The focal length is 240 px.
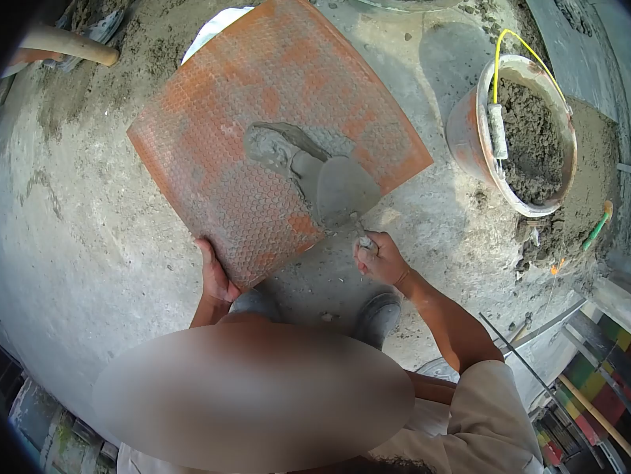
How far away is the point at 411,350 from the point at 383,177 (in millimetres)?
624

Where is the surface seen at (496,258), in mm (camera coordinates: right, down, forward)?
(506, 58, 541)

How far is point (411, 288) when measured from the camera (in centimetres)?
38.1

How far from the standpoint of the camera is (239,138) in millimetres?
339

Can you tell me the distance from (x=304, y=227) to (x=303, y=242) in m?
0.026

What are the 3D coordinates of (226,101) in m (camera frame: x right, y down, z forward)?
(-0.143, -0.210, 0.320)

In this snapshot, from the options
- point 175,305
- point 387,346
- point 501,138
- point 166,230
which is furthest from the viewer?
point 387,346

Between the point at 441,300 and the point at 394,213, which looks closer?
the point at 441,300

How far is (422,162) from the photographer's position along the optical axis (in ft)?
1.118

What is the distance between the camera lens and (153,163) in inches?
13.85

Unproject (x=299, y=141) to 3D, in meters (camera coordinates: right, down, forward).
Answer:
(-0.025, -0.136, 0.328)

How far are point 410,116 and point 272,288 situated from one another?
1.646 feet

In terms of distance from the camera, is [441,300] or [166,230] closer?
[441,300]

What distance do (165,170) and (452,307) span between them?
544 mm

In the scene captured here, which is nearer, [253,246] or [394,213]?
[253,246]

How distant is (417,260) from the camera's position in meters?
0.587

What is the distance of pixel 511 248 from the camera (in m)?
0.520

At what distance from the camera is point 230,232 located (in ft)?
1.271

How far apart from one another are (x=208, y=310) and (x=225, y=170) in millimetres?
240

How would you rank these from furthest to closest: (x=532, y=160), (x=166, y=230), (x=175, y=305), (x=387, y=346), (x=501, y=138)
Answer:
(x=387, y=346)
(x=175, y=305)
(x=166, y=230)
(x=532, y=160)
(x=501, y=138)

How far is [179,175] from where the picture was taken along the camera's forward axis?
357 millimetres

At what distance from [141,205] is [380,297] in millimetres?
656

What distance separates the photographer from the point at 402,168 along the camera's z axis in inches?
13.58
